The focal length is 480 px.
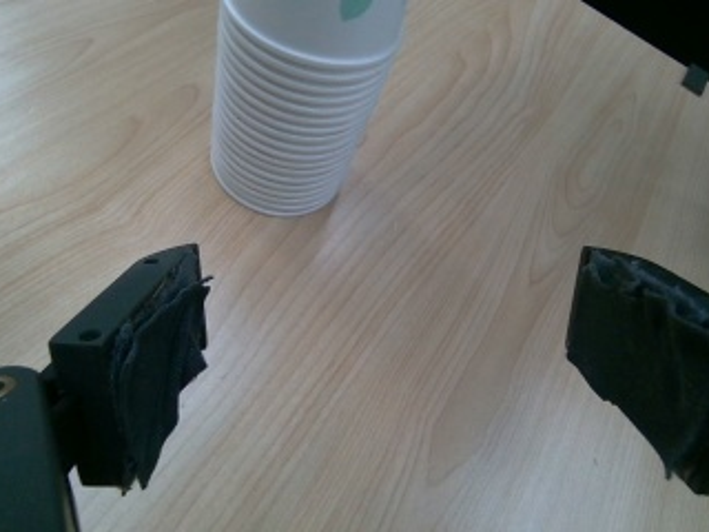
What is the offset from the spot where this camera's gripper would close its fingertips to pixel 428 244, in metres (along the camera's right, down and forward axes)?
(0.034, -0.013, 0.153)

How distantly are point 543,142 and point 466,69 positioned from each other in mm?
80

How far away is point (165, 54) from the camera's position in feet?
0.926

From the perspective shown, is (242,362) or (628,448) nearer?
(242,362)

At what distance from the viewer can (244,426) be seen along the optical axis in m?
0.190

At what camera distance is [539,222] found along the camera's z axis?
0.978 ft

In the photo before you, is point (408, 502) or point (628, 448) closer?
point (408, 502)

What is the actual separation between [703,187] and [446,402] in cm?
29.4

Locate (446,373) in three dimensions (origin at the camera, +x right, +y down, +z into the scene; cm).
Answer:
(4.3, 5.1, 22.8)

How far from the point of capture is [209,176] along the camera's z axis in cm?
24.7

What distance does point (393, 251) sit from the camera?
0.838ft

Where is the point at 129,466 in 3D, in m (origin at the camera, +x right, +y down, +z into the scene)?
(-0.035, 0.031, 0.073)

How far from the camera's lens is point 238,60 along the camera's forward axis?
18.1 centimetres

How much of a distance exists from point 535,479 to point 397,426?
0.067m

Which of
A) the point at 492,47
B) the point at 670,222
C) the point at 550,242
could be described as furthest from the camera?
the point at 492,47

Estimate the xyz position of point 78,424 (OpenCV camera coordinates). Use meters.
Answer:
(-0.041, 0.023, 0.069)

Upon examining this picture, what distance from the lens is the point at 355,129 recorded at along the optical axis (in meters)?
0.212

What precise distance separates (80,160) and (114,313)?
194 mm

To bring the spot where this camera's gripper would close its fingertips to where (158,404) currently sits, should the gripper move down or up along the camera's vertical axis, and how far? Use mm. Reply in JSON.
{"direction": "down", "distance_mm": 22}

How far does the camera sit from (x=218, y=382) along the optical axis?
19.6cm

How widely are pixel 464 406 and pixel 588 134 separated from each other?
247 millimetres

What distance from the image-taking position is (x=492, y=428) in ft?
0.724

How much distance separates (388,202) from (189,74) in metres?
0.140

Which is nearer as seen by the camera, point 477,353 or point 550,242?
point 477,353

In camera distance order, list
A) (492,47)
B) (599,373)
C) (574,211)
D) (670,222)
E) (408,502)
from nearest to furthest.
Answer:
(599,373)
(408,502)
(574,211)
(670,222)
(492,47)

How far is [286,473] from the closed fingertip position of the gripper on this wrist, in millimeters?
113

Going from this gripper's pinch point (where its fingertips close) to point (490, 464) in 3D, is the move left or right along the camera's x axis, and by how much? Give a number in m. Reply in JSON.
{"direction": "right", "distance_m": 0.053}
